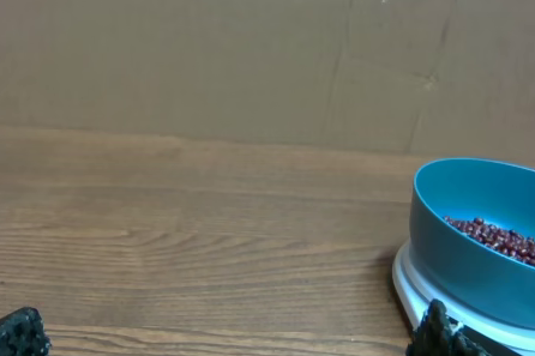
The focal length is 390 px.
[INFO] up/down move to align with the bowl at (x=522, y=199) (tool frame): 0.093 m down
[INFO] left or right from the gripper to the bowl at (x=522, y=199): Right
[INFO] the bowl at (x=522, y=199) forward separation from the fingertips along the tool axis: 0.252 m
